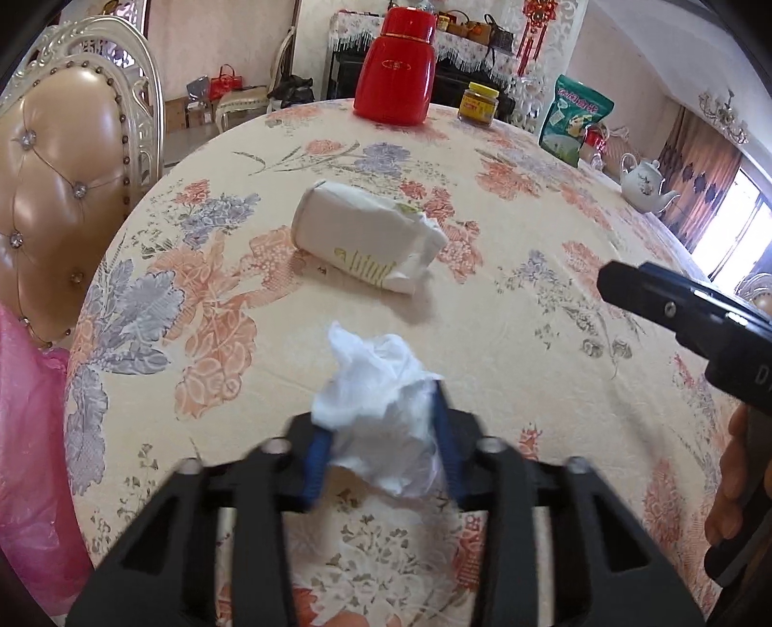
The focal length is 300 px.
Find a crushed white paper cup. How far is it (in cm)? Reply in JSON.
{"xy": [366, 240], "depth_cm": 16.4}
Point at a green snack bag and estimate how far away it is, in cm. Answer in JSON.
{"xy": [573, 115], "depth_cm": 51.7}
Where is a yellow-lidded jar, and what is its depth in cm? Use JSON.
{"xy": [477, 101], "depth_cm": 53.9}
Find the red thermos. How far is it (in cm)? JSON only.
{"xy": [396, 67], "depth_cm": 36.2}
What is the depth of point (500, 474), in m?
0.065
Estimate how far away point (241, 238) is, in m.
0.192
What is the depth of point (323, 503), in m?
0.103
